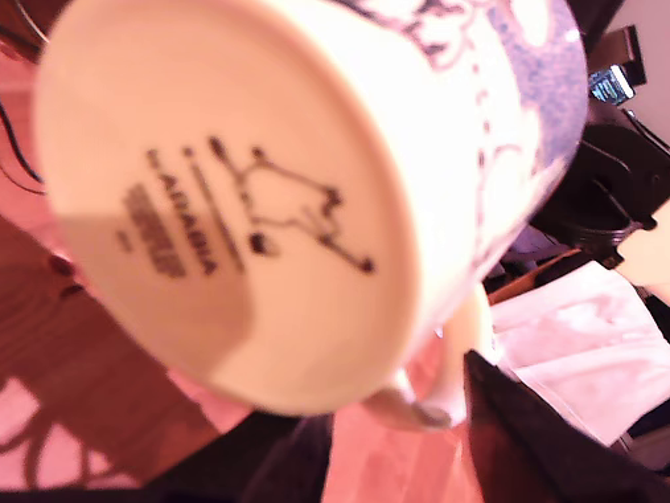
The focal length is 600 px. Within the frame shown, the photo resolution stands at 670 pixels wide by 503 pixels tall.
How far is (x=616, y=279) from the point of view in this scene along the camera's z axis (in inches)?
47.12

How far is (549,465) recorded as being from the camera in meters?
0.082

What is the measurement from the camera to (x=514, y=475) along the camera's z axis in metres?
0.094

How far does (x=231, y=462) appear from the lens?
3.47 inches

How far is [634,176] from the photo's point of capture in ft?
0.835

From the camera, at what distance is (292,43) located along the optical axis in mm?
66

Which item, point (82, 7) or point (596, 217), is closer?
point (82, 7)

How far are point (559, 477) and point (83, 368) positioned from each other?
325mm

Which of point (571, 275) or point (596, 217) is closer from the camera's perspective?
point (596, 217)

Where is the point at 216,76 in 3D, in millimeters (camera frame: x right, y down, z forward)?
(-14, -20, 70)

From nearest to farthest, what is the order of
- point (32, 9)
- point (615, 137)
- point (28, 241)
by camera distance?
1. point (615, 137)
2. point (28, 241)
3. point (32, 9)

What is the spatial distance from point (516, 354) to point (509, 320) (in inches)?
2.85

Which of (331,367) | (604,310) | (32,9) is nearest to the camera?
(331,367)

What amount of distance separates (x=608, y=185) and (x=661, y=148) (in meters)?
0.026

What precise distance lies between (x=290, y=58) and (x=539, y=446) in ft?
0.213

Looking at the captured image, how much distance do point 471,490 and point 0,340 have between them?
1.575ft

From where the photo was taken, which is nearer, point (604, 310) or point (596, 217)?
point (596, 217)

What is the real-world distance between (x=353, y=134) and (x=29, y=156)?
387 mm

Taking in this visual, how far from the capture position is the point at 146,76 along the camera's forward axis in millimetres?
74

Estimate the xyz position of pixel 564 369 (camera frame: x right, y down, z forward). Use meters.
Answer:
(0.483, 0.250, 1.228)

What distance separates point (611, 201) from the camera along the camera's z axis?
259 mm

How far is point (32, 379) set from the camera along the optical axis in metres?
0.327

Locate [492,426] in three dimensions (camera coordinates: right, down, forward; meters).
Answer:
(0.028, 0.031, 0.104)
